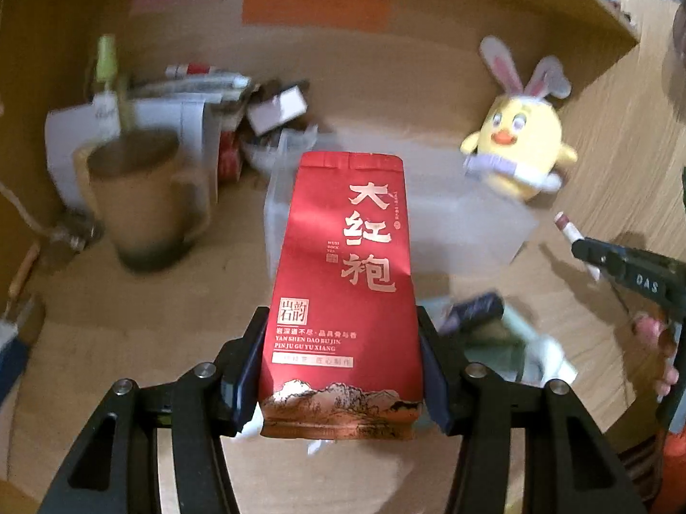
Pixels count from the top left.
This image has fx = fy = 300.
[request] Numbering the items starting from the image's right edge, which gets number 1, the red tea pouch or the brown canister?
[reply] the red tea pouch
[request] Suppose the wrist-camera picture is spun 180 degrees. Of the red tea pouch or the brown canister, which ends up closer to the image's bottom?
[reply] the brown canister
[request] After rotating the image a quarter turn to the right, would the brown canister sit below or above the red tea pouch?
[reply] above
[request] To make the brown canister as far from the camera as the red tea pouch, which way would the brown canister need to move, toward the camera or away from the camera?
[reply] toward the camera
